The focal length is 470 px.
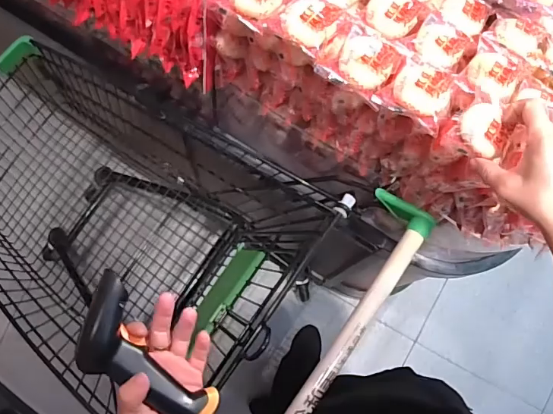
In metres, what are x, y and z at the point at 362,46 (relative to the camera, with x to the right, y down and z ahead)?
(0.083, -0.165, 0.452)

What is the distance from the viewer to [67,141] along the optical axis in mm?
1019

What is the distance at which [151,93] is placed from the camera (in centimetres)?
87.5

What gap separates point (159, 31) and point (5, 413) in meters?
1.21

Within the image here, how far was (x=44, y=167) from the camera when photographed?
999mm

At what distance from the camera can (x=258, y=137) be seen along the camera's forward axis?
30.01 inches

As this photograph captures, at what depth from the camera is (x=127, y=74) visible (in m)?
0.83

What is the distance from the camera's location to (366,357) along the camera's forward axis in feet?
4.57

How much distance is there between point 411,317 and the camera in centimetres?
142.5

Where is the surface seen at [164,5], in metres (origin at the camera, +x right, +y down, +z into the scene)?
(-0.144, -0.243, 0.522)

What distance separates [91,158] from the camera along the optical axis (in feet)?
3.50

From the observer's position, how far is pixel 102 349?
40.2cm

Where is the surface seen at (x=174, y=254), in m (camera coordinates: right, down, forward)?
(-0.237, 0.106, 1.061)
